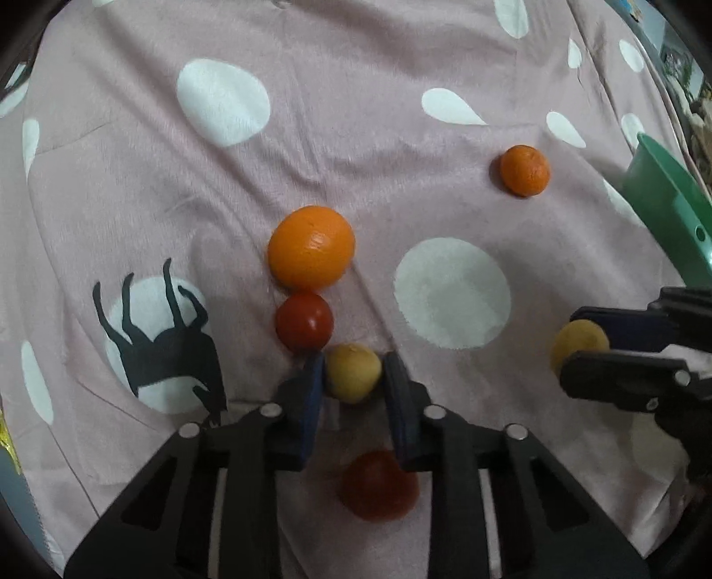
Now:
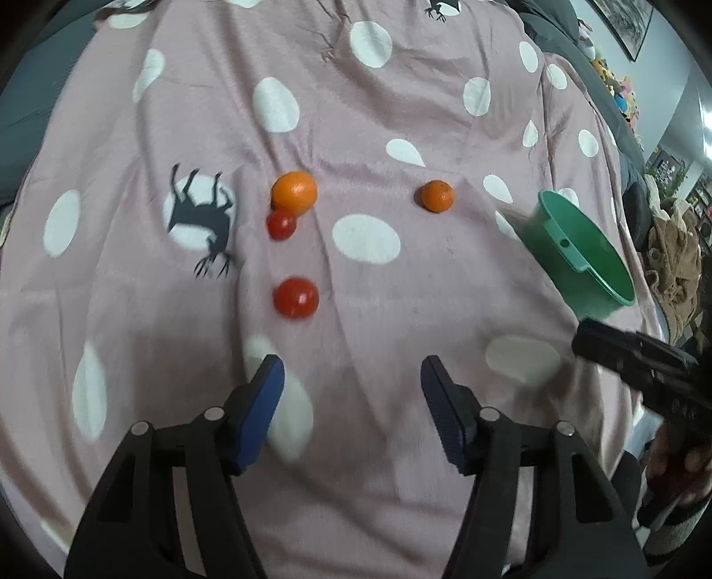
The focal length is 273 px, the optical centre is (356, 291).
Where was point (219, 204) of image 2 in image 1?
[187, 319]
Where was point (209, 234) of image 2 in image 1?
[195, 383]
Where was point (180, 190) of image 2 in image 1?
[120, 325]
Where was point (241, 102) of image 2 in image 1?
[163, 120]
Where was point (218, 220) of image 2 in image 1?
[197, 351]
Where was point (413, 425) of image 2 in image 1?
out of view
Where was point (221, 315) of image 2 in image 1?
hidden
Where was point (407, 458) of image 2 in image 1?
out of view
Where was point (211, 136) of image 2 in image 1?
[131, 203]
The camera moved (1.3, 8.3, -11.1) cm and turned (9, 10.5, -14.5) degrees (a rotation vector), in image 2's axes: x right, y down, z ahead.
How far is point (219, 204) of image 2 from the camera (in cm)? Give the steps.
Same point in image 1: (187, 319)
Lens distortion: too large to triangulate
Depth ≈ 20.8 cm
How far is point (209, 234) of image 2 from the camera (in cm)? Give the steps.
Same point in image 1: (195, 383)
Lens distortion: too large to triangulate
Depth ≈ 19.8 cm
